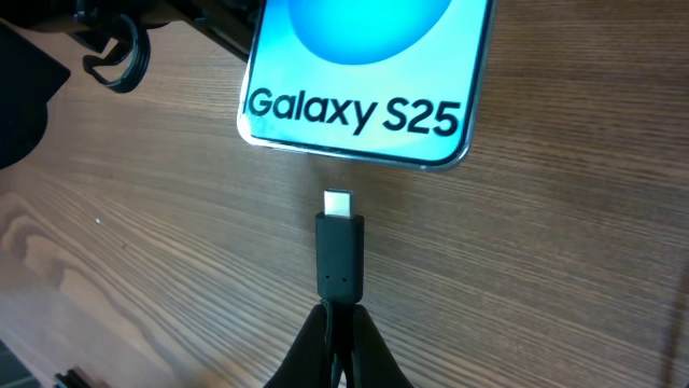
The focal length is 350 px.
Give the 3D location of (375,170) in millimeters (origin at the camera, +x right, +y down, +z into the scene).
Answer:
(25, -16, 256)

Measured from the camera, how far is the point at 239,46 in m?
0.156

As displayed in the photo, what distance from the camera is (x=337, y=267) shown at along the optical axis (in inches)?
3.63

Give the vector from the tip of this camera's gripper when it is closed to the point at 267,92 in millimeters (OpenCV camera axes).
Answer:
(-22, -66, 12)

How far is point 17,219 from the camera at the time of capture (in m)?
0.549

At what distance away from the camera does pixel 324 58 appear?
0.100 m

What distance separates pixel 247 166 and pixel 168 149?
4.61 inches

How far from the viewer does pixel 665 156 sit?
0.583 feet

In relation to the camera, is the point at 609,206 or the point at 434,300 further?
the point at 434,300

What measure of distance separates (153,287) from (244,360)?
143 mm

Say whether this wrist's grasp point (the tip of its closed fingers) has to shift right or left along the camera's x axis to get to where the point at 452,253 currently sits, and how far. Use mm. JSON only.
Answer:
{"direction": "right", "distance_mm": 73}

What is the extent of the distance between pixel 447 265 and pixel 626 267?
3.67 inches

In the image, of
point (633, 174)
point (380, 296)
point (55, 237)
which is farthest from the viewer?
point (55, 237)

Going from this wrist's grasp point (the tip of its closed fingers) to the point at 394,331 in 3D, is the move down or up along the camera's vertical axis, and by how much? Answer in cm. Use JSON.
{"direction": "down", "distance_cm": 6.1}

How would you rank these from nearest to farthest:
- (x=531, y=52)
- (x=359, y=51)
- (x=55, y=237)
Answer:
(x=359, y=51) → (x=531, y=52) → (x=55, y=237)

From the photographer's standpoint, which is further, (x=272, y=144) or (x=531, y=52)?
(x=531, y=52)

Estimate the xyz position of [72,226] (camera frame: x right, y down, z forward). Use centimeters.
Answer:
(-36.1, 4.6, 46.5)

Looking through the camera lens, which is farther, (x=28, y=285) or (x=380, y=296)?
(x=28, y=285)

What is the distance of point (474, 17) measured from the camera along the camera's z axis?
3.36 inches

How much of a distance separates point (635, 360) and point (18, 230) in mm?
755

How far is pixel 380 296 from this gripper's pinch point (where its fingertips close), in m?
0.161

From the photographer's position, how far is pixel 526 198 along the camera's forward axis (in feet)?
0.680

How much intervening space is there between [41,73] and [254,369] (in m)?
0.260

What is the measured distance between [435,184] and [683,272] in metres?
0.131

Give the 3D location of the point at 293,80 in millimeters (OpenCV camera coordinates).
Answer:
(-14, -33, 104)

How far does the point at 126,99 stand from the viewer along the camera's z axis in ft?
1.377

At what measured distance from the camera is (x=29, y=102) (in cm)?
15.1
